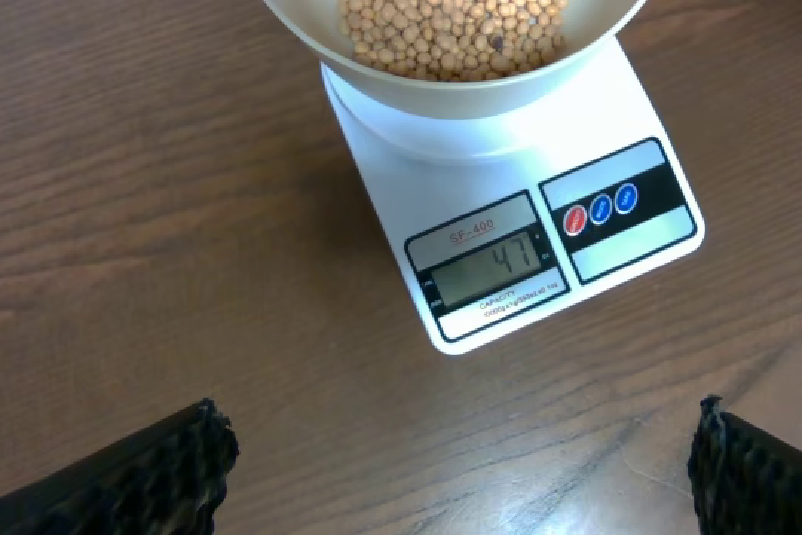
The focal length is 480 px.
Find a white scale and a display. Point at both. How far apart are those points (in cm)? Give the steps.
White scale: pixel (536, 202), depth: about 24.3 cm
Display: pixel (493, 266), depth: about 24.0 cm
Difference in the image plane: about 3.9 cm
Depth difference = 24.3 - 24.0 = 0.3 cm
Distance = sqrt(difference in the image plane^2 + depth difference^2) = sqrt(3.9^2 + 0.3^2) = 3.9 cm
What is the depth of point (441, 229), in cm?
24.0
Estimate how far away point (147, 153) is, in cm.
26.3
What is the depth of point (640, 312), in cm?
25.6
